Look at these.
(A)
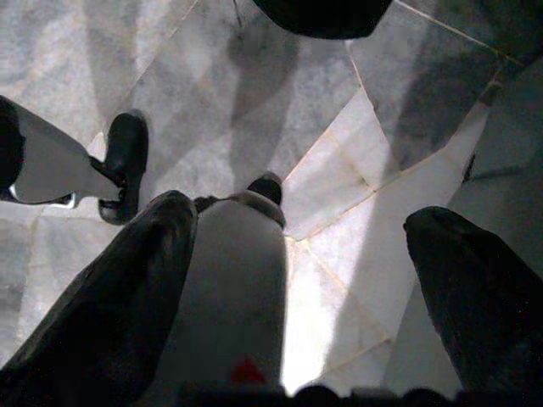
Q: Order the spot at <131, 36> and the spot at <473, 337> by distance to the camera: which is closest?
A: The spot at <473, 337>
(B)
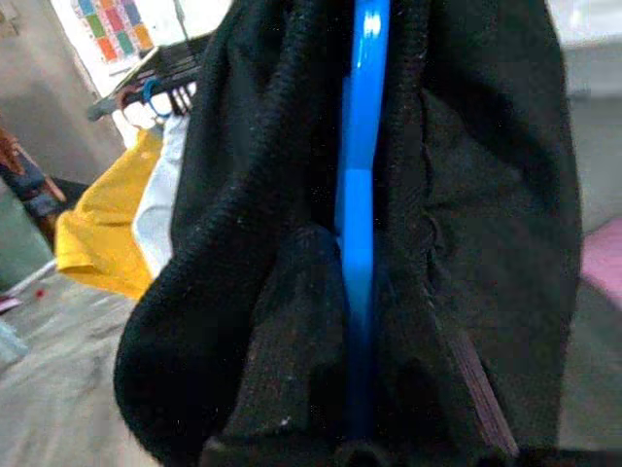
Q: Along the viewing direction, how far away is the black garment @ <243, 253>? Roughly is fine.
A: About 82 mm
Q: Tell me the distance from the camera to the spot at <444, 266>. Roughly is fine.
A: About 118 mm
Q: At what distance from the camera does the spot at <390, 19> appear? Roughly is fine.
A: About 82 mm
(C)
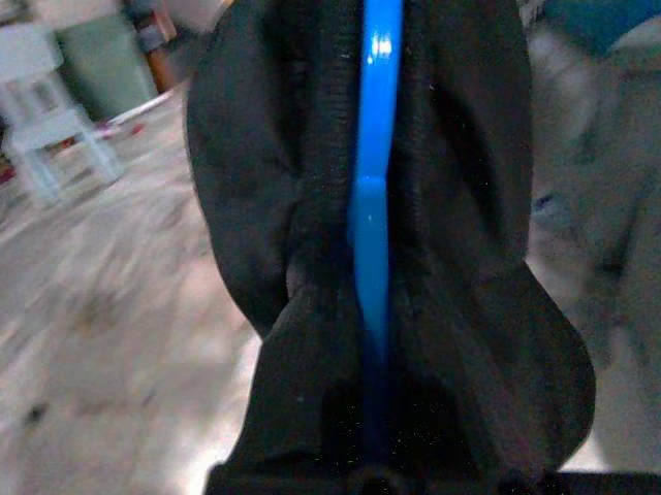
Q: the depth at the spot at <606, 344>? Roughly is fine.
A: About 854 mm
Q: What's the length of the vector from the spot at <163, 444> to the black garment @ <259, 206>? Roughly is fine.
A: About 902 mm
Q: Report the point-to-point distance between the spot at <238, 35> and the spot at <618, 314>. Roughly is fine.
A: About 1044 mm
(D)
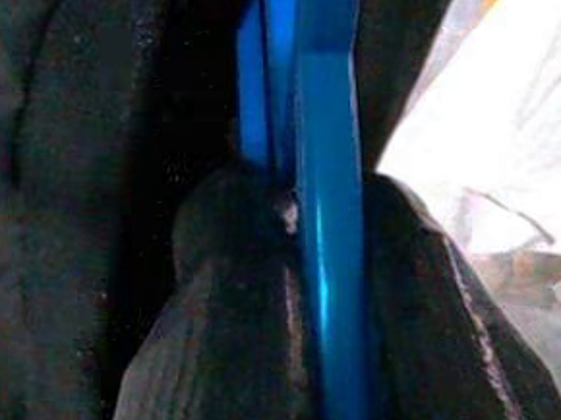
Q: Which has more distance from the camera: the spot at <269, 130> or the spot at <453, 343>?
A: The spot at <269, 130>
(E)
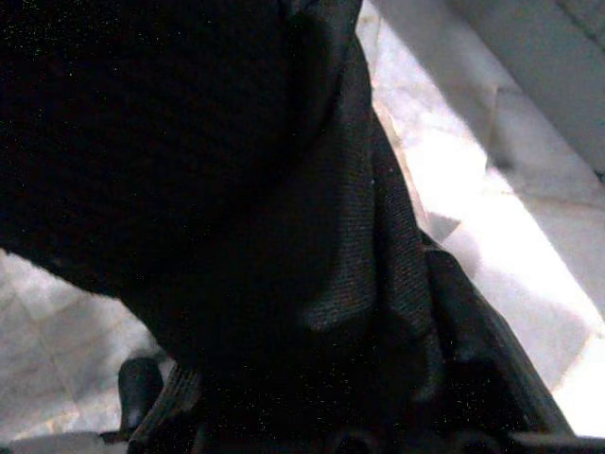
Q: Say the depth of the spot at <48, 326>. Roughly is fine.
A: About 637 mm
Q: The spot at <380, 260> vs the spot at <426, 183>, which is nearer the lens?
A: The spot at <380, 260>
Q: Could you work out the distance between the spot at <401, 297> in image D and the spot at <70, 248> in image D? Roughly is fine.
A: About 51 mm
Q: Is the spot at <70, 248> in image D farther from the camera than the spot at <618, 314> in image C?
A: No
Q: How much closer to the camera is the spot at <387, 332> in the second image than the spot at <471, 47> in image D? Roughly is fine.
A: 641 mm
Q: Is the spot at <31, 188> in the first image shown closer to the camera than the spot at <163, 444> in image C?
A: Yes
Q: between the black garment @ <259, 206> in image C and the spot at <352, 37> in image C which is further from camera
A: The black garment @ <259, 206> in image C
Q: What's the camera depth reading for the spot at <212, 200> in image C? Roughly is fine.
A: About 128 mm
